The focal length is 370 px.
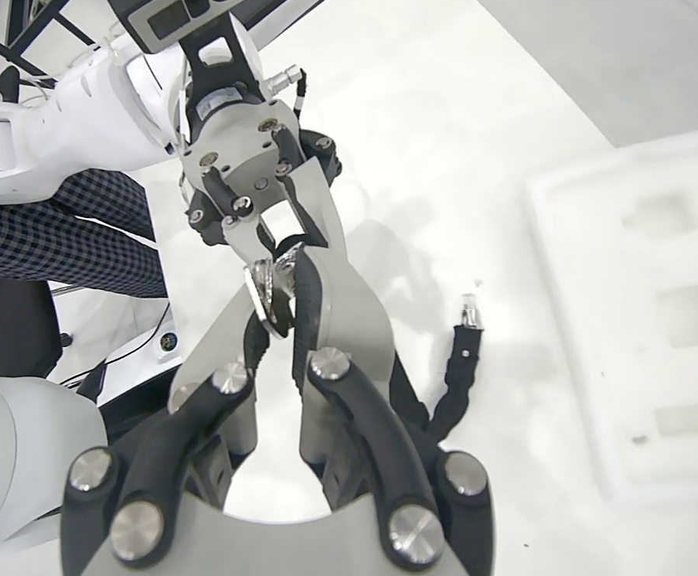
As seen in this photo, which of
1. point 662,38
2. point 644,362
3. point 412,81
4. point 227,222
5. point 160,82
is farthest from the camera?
point 662,38

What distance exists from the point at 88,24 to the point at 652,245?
8.903ft

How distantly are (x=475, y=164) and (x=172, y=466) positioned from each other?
46.8 cm

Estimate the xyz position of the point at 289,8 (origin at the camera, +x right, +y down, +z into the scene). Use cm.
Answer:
(-22.5, -107.5, 135.2)

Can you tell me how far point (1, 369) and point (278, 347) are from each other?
3.079 ft

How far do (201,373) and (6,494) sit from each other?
48.4 cm

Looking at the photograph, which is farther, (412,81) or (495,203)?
(412,81)

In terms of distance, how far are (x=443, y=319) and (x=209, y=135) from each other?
1.049 ft

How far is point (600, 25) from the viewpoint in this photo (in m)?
1.031

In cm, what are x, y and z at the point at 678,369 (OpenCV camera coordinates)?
(28.1, 6.9, 34.3)

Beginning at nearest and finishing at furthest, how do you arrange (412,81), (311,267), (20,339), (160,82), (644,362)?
(311,267)
(160,82)
(644,362)
(412,81)
(20,339)

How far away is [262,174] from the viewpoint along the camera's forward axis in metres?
0.208

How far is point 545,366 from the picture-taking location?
0.400 metres

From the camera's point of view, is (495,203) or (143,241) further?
(143,241)

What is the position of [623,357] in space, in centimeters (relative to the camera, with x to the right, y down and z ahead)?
(24.1, 6.2, 35.6)

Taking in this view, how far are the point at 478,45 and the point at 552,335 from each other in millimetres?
371

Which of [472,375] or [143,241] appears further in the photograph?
[143,241]

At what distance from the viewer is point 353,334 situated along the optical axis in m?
0.099

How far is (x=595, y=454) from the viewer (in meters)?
0.370

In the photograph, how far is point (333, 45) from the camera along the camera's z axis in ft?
1.850

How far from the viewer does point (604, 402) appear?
351 mm

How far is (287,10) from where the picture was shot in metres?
1.353

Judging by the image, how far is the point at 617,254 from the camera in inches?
14.67
